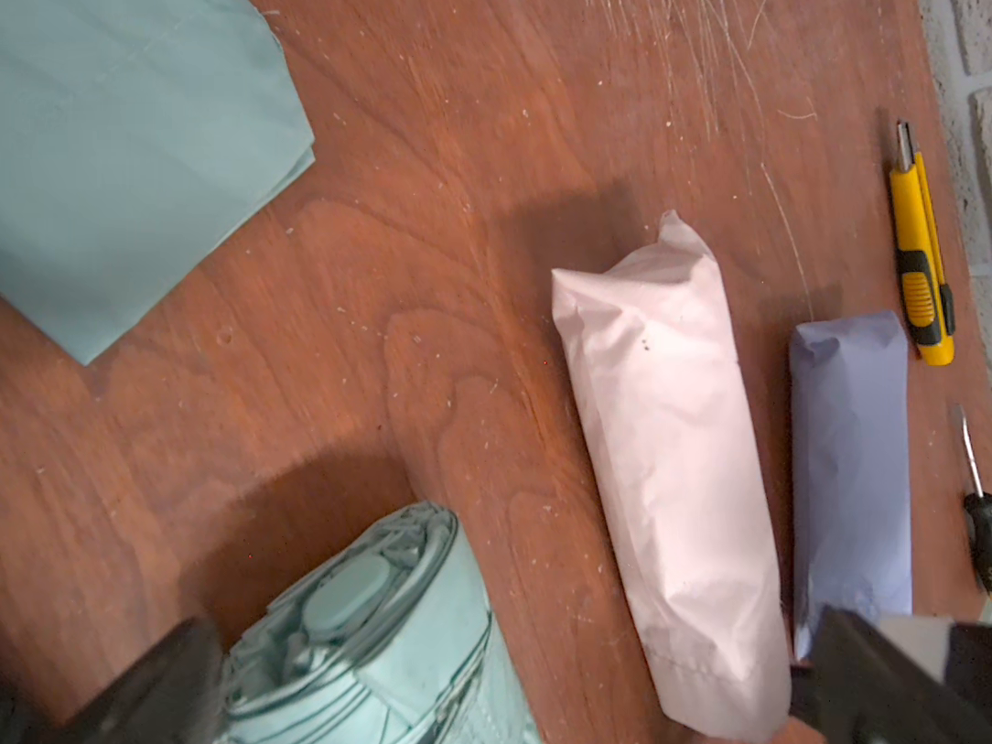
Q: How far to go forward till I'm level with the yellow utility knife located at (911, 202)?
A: Approximately 31.3 cm.
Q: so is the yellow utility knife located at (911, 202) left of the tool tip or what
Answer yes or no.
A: No.
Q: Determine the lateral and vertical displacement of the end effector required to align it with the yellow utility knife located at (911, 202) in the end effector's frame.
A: 25.0 cm right, 4.6 cm down.
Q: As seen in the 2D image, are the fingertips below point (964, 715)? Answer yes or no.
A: No.
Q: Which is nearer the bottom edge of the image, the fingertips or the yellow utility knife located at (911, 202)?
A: The fingertips.
